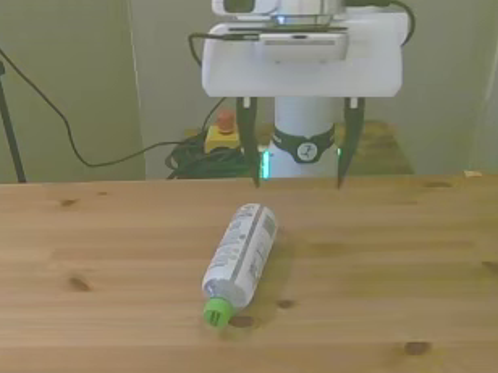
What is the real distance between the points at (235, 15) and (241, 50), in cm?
3.9
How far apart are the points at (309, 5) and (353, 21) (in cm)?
5.1
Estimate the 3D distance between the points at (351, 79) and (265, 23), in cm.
10.1
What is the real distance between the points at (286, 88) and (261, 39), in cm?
5.4
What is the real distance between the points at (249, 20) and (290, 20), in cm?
3.9
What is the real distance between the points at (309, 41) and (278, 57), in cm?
3.3
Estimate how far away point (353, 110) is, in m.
0.643
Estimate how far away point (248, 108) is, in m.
0.659
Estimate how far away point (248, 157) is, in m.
0.677
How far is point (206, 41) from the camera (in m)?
0.629
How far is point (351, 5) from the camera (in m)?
0.613
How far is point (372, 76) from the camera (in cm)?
62.1
